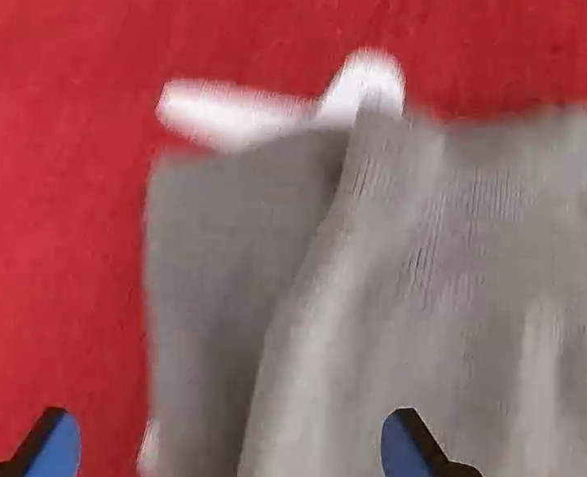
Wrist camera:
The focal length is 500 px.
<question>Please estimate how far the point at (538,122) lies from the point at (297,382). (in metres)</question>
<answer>It comes to 0.161 m.</answer>
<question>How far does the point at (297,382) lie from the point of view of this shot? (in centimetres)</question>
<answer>Maybe 13.9 cm.</answer>
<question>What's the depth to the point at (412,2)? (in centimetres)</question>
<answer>18.6 cm from the camera.</answer>
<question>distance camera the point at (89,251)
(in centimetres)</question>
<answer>Somewhere near 18.1 cm.</answer>
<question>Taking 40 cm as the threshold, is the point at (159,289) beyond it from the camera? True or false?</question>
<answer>False</answer>
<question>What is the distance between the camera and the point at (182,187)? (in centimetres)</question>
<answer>Roughly 18.2 cm from the viewpoint.</answer>
